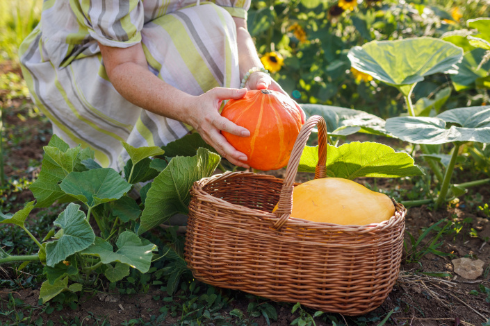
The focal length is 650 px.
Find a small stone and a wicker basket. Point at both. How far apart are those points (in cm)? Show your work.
Small stone: pixel (468, 268), depth: about 136.0 cm
Wicker basket: pixel (289, 243), depth: about 113.6 cm
Offset across the image: about 39.7 cm
Depth offset = 136.0 - 113.6 = 22.4 cm
Straight-line distance = sqrt(offset across the image^2 + depth offset^2) = sqrt(39.7^2 + 22.4^2) = 45.6 cm
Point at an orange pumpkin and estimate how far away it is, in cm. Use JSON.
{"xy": [264, 127], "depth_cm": 125.2}
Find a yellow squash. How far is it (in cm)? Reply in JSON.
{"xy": [340, 202], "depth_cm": 120.8}
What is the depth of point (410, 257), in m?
1.375
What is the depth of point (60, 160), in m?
1.291
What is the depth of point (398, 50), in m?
1.651
